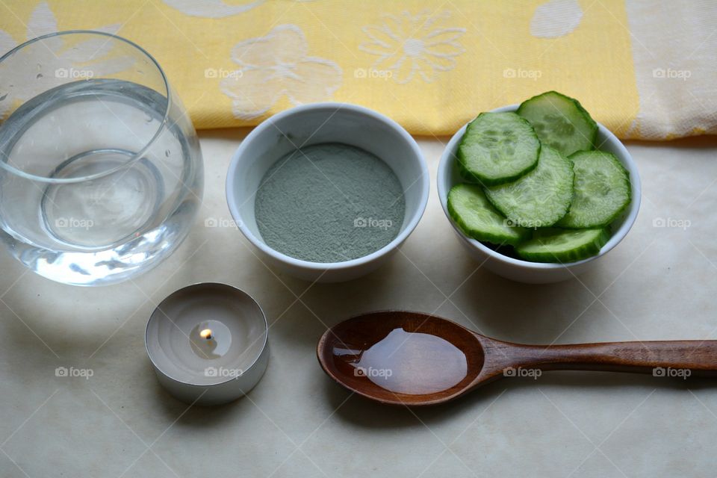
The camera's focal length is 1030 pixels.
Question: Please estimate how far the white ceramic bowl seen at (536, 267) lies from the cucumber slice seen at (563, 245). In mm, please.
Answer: 11

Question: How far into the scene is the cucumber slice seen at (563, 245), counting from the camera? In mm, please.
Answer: 329

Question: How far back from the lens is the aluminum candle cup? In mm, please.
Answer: 339

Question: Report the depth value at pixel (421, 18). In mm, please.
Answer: 398

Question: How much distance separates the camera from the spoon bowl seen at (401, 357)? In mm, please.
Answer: 339

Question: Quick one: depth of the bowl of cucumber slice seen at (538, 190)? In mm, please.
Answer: 334

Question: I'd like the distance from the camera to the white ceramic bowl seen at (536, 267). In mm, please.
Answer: 328

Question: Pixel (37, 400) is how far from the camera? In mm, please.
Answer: 339

